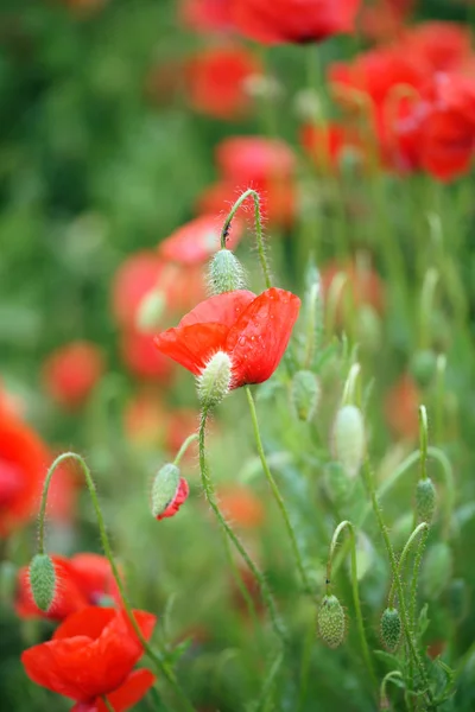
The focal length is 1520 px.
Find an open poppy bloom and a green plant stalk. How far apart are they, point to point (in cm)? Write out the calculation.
Open poppy bloom: at (235, 334), depth ~ 46.8 cm
Green plant stalk: at (397, 582), depth ~ 47.7 cm
Difference across the image ~ 9.3 cm
Depth difference = 47.7 - 46.8 = 0.9 cm
Straight-line distance = sqrt(difference across the image**2 + depth difference**2) = sqrt(9.3**2 + 0.9**2) = 9.3 cm
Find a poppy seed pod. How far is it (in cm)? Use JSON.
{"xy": [349, 439], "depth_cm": 49.2}
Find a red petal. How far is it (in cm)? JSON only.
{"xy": [261, 336], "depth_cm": 46.5}
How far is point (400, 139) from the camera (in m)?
0.672
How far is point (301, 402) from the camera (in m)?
0.514
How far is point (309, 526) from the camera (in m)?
0.615
